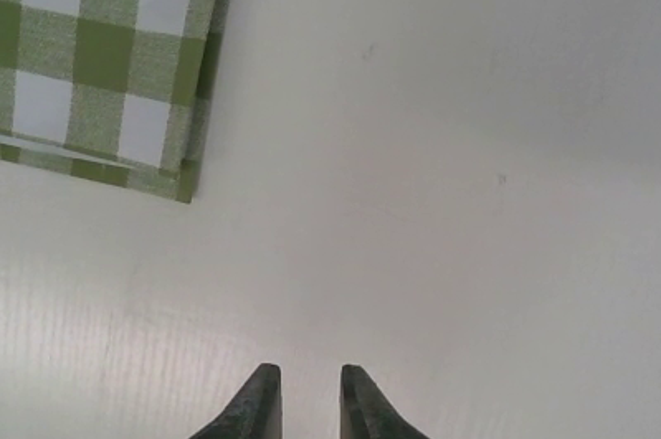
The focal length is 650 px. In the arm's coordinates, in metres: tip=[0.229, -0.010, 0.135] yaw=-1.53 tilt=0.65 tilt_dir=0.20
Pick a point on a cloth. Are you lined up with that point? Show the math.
Cloth: at (43, 38)
Where the gripper would land if lowered vertically: (345, 266)
Error right in the image: about -0.122 m
Error up in the image: about 0.092 m
Image right, in the arm's axes = (cos(yaw), sin(yaw)) = (cos(-1.53), sin(-1.53)) = (0.041, -0.999)
Image up, in the arm's axes = (-sin(yaw), cos(yaw)) = (0.999, 0.041)
Move = error right * image right + error up * image up = -0.122 * (0.041, -0.999) + 0.092 * (0.999, 0.041) = (0.087, 0.126) m
Goal = tip + move = (0.229, -0.010) + (0.087, 0.126) = (0.316, 0.116) m
Length of the move = sqrt(0.087^2 + 0.126^2) = 0.153 m
Lined up (within 0.02 m)? 0.153 >= 0.02, so no
